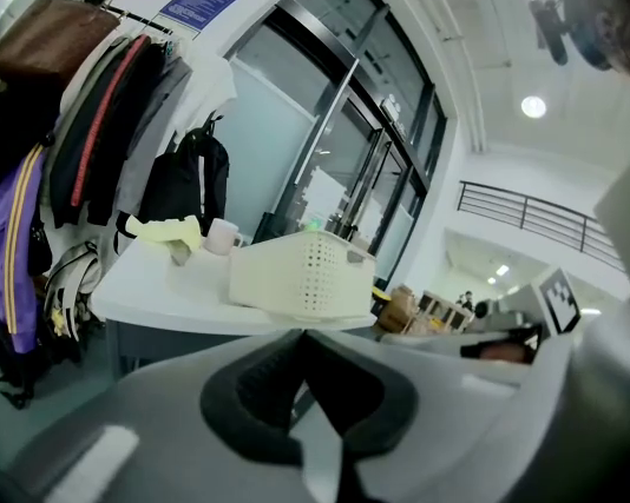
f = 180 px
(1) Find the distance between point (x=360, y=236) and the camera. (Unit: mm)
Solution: That's 2311 millimeters.
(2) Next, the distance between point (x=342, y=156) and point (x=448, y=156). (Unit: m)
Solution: Straight line: 2.883 meters.
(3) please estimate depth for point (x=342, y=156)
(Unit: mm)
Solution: Roughly 1714 millimeters from the viewpoint.
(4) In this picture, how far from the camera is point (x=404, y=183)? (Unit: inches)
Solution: That's 98.1 inches.
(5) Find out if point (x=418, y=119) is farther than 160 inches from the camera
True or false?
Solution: false
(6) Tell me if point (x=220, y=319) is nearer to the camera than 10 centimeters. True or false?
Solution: false
